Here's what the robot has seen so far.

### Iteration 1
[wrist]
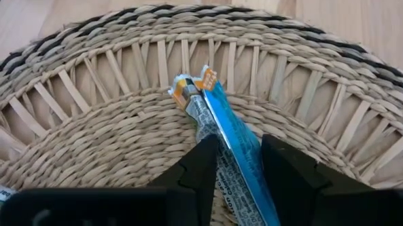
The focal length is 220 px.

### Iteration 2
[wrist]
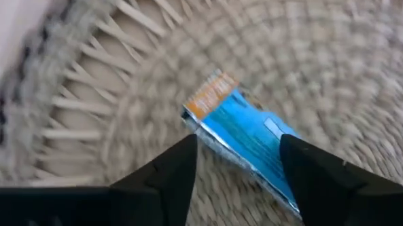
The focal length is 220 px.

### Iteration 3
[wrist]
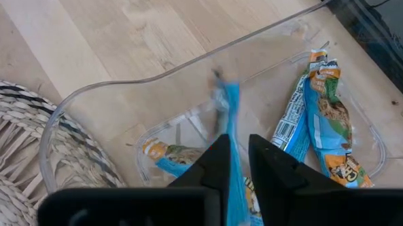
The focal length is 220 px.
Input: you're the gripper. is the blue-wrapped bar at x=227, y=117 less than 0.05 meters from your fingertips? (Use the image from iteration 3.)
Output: No
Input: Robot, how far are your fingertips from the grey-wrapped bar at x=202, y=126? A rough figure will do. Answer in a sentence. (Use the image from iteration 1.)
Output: The gap from the gripper tips to the grey-wrapped bar at x=202, y=126 is around 0.02 meters.
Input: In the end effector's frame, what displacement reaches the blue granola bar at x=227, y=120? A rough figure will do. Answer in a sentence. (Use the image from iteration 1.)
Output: I can touch the blue granola bar at x=227, y=120 with my fingertips by moving 0.01 meters to the left, 0.01 meters up and 0.00 meters forward.
